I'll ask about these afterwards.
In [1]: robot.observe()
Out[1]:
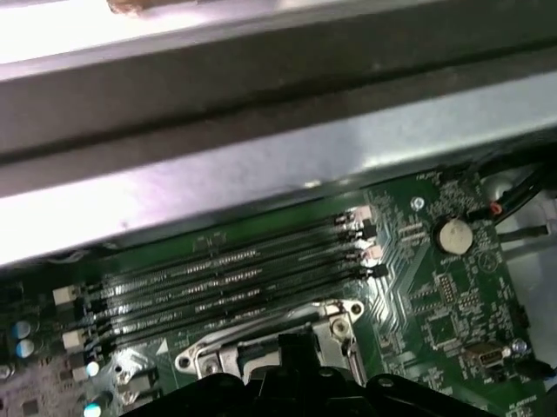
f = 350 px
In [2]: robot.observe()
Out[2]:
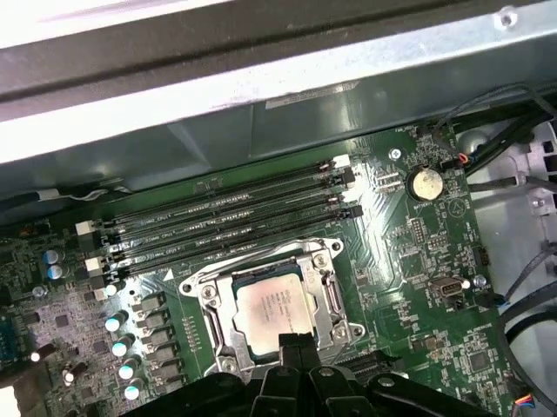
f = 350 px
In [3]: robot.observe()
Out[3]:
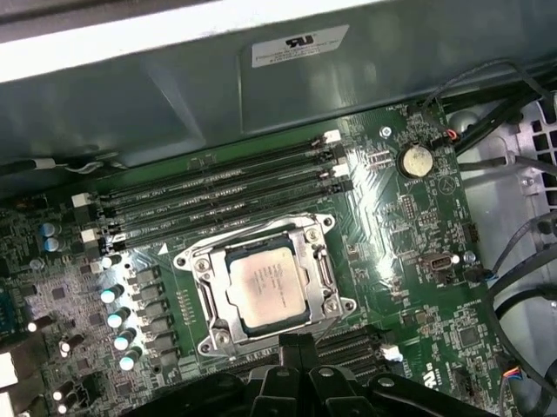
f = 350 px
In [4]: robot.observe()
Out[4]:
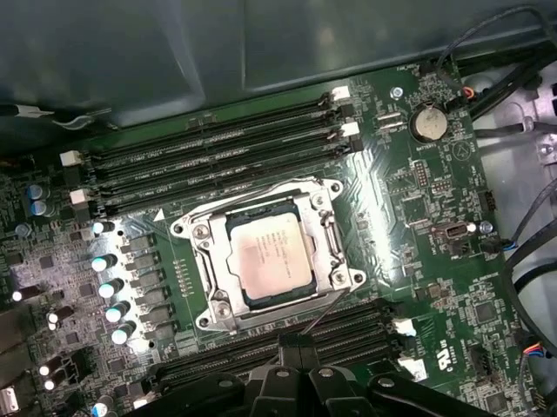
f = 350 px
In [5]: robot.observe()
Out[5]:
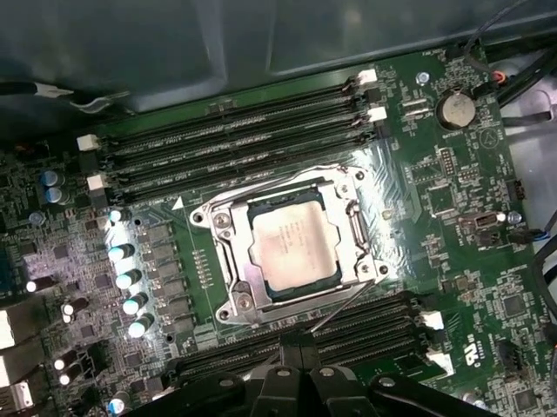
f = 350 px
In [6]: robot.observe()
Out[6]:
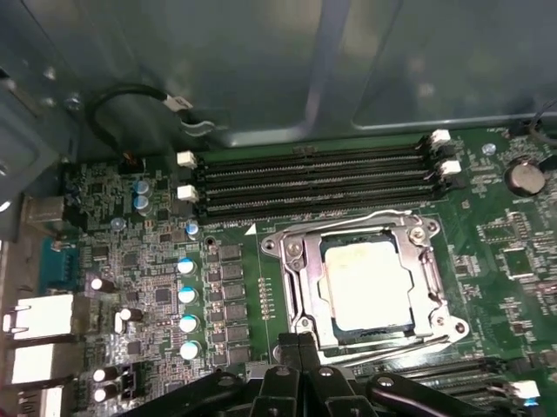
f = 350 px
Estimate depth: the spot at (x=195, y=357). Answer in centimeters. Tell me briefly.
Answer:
About 16.8 centimetres.
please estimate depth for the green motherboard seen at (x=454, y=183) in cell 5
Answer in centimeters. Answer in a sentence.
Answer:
The green motherboard seen at (x=454, y=183) in cell 5 sits about 20.4 centimetres away.
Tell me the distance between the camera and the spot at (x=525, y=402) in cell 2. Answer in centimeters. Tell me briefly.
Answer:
Close to 21.0 centimetres.
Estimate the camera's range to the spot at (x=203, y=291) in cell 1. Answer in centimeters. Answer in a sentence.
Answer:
That's 17.8 centimetres.
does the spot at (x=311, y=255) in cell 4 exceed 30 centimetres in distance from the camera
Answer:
no
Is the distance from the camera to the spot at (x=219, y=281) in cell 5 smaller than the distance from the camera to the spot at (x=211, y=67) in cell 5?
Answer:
no
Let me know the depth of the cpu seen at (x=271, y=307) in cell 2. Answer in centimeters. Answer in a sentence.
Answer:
That's 20.4 centimetres.
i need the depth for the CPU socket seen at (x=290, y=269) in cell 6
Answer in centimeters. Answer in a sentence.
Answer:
It's about 18.2 centimetres away.
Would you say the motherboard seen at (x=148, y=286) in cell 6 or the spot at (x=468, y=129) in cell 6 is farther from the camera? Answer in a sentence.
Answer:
The spot at (x=468, y=129) in cell 6 is the farther one.
